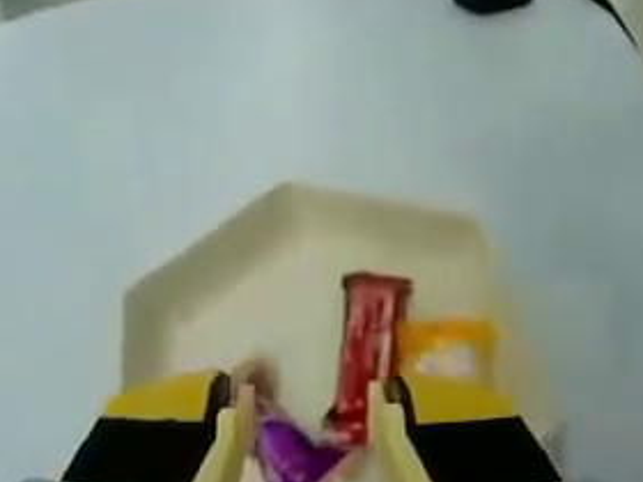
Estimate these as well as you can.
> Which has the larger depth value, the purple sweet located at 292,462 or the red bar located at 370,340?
red bar
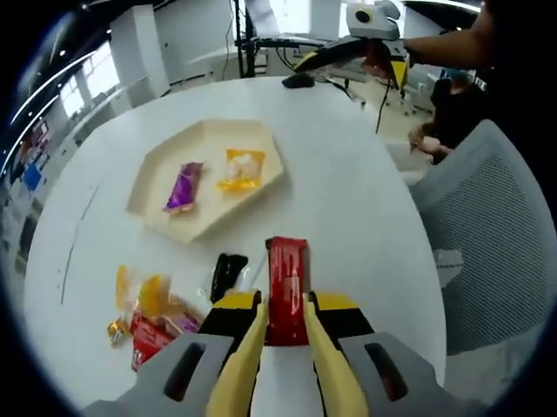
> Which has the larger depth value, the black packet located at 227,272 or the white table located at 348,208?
white table
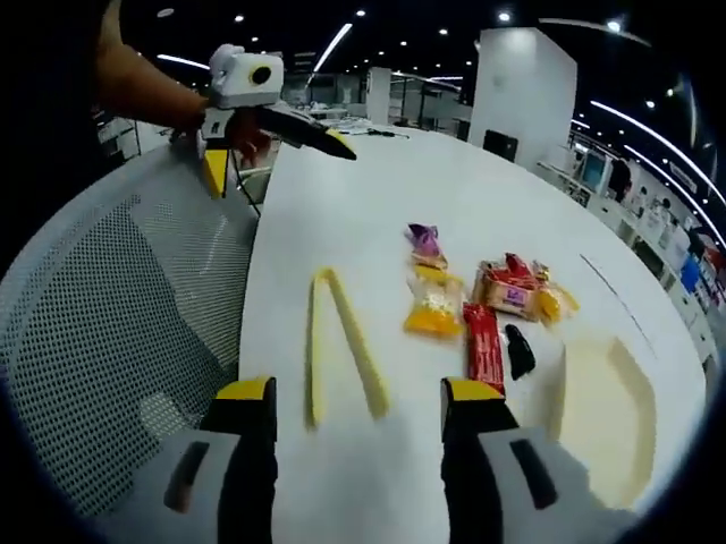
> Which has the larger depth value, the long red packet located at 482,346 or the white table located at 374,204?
white table
